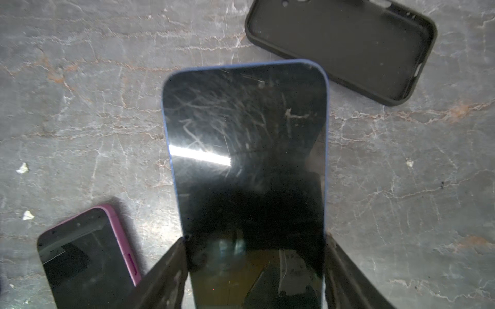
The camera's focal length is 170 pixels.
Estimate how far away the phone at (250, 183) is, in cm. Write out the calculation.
Real span ≈ 6.7 cm
Edge pixels: (174, 183), (321, 184)
Span in pixels = sqrt((321 - 174)^2 + (184 - 183)^2) = 147 px
Depth = focal length * real span / span in pixels = 170 * 6.7 / 147 = 7.7 cm
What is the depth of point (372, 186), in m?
0.147
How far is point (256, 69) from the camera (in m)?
0.071
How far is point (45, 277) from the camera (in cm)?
14.7
